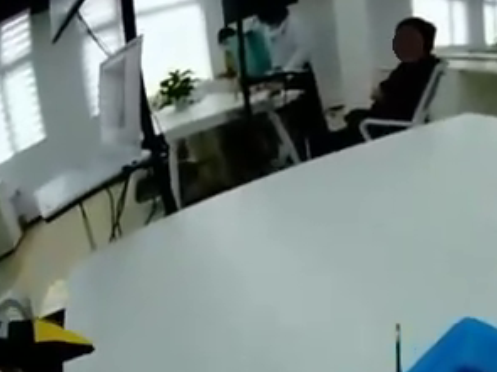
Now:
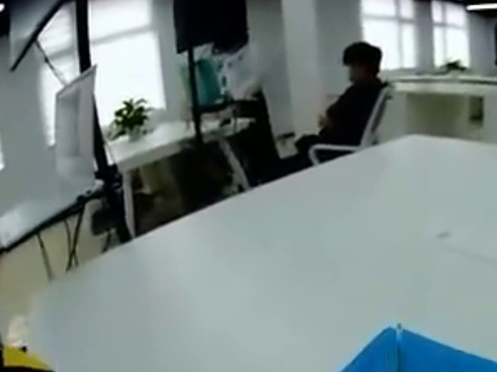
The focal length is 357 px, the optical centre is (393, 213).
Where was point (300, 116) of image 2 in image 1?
[351, 90]
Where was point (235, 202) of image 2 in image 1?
[283, 176]
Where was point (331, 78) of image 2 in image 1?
[382, 52]
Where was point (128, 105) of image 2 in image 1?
[174, 76]
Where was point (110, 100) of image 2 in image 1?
[156, 70]
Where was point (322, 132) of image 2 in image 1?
[374, 106]
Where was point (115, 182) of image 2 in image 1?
[162, 152]
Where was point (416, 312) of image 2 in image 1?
[478, 300]
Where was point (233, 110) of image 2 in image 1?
[282, 81]
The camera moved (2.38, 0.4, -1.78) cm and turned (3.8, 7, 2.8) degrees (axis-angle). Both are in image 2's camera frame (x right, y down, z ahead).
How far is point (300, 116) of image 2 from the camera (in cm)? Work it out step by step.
In image 1: (351, 90)
Lens distortion: too large to triangulate
Depth ≈ 397.4 cm
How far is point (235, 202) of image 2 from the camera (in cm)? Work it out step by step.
In image 1: (283, 176)
Lens distortion: too large to triangulate
Depth ≈ 69.9 cm
